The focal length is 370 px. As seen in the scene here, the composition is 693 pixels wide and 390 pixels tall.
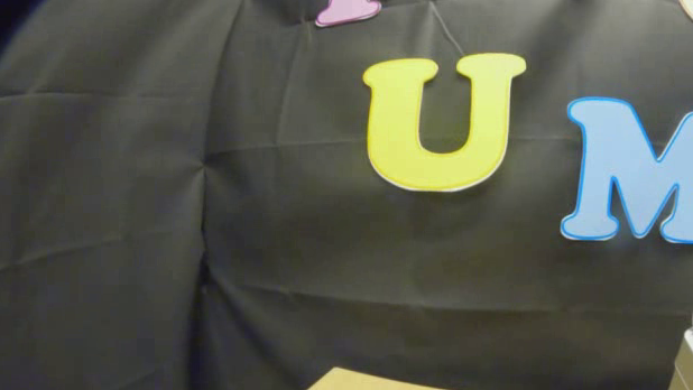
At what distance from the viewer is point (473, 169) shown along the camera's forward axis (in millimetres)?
683

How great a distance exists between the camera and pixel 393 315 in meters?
0.748

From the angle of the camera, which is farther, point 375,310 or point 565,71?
point 375,310

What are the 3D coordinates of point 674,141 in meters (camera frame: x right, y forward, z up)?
(0.614, 0.478, 0.156)

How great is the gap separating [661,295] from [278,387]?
1.046 meters

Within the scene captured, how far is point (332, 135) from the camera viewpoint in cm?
83.4

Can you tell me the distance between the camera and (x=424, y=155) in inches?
28.66

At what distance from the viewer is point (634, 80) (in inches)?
20.69

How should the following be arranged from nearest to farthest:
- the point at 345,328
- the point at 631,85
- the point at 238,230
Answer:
the point at 631,85
the point at 345,328
the point at 238,230

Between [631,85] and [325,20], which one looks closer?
[631,85]

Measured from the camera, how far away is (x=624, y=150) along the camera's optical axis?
1.742ft

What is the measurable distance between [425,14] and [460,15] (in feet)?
0.279

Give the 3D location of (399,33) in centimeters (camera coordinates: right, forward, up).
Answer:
(9.0, 78.1, 44.2)

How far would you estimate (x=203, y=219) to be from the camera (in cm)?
101.3

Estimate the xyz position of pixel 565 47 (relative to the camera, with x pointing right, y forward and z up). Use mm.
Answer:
(418, 601, 381)

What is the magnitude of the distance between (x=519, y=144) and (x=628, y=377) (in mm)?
634

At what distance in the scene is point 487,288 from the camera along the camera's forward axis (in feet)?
2.126

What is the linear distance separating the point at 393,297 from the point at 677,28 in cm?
97.1

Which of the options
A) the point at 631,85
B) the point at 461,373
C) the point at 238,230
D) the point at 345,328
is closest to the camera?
the point at 631,85

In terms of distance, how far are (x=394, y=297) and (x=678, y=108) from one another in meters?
0.781

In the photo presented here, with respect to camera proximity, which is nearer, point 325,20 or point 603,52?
point 603,52

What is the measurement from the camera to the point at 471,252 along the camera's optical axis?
66.7cm

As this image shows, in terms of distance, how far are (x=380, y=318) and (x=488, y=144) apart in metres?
0.491
